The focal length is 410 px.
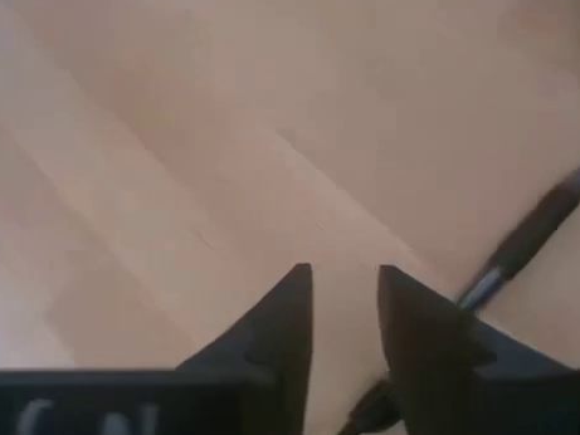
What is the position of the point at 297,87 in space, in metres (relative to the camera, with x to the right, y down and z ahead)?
(0.004, -0.061, 0.193)

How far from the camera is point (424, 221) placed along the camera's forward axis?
0.166 metres

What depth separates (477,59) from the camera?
0.557ft

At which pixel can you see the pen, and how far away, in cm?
[530,234], 15.1 cm

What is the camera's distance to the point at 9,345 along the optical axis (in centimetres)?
21.6

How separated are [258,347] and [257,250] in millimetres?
123

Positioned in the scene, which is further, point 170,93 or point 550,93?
point 170,93

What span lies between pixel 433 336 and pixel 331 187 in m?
0.113

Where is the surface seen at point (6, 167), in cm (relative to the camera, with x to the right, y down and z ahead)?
(-15.8, -2.8, 23.7)

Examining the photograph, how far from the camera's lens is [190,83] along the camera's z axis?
21.1cm

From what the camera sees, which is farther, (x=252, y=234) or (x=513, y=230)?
(x=252, y=234)

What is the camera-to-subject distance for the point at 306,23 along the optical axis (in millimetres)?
197

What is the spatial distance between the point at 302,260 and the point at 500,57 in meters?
0.121

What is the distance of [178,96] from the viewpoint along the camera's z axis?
0.212m

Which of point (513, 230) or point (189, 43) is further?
point (189, 43)

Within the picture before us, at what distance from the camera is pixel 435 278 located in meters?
0.161

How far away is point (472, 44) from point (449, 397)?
15.7 cm

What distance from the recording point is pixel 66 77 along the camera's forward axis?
0.236 m
